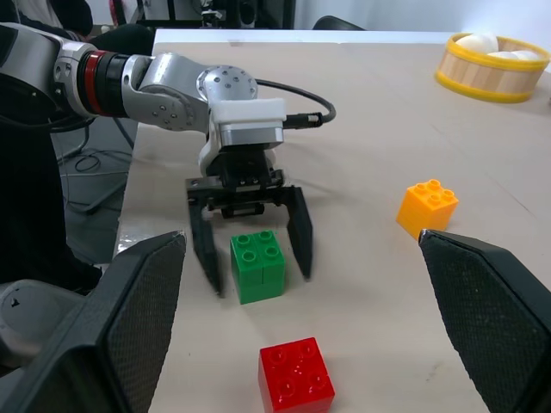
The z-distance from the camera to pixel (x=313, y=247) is 11 in.
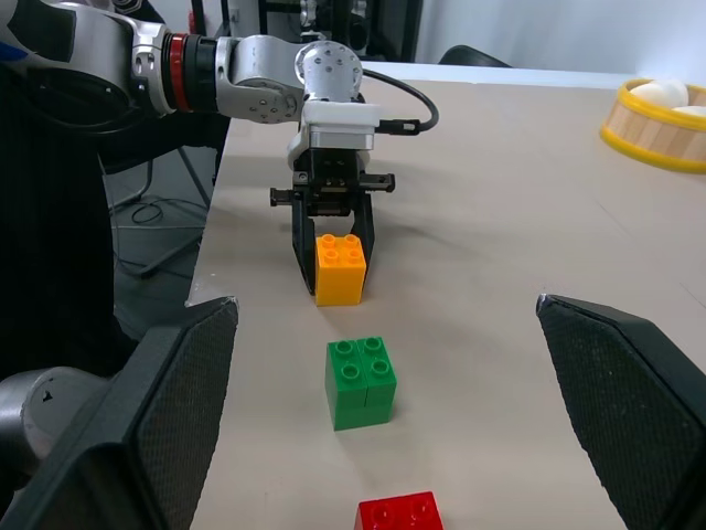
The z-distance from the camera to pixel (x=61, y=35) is 11 in.
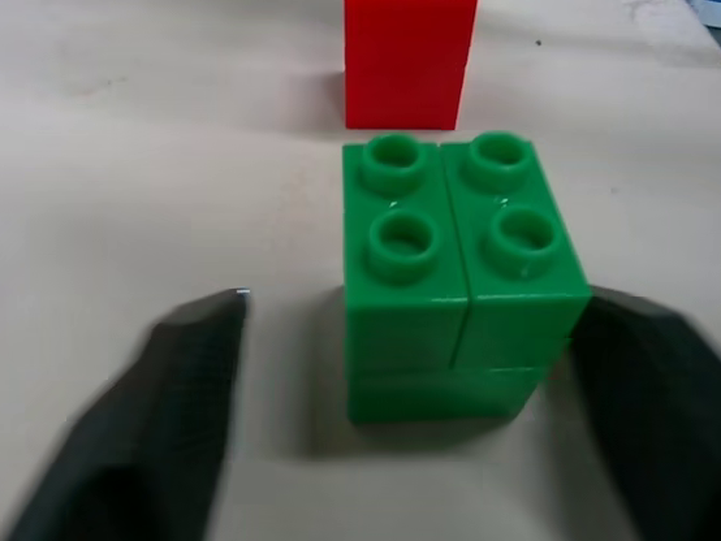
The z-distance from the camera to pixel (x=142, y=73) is 6 in.
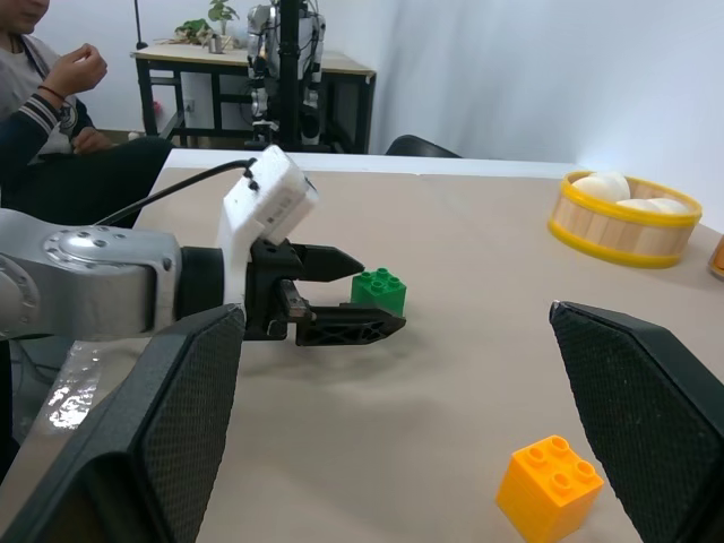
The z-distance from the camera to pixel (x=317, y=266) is 13 in.
